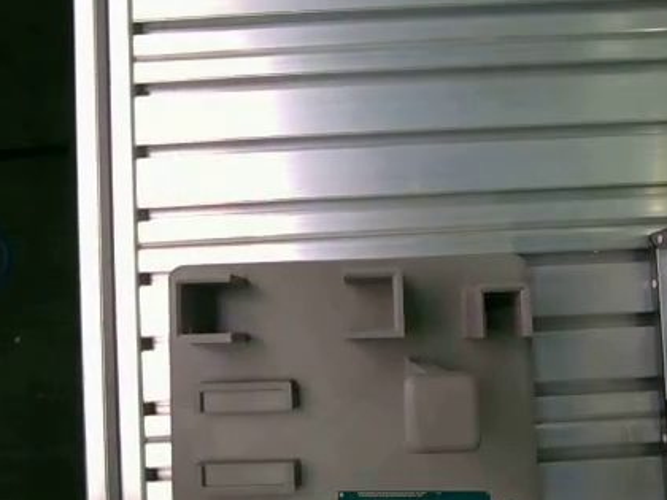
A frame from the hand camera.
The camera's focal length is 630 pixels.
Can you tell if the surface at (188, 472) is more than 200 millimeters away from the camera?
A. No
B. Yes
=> B
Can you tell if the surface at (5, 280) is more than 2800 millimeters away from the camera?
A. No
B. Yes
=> A
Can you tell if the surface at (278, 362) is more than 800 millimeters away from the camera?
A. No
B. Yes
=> A
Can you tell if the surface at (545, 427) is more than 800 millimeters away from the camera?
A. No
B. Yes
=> A
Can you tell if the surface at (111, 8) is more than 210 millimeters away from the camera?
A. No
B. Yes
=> B
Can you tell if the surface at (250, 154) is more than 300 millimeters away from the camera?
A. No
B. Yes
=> B
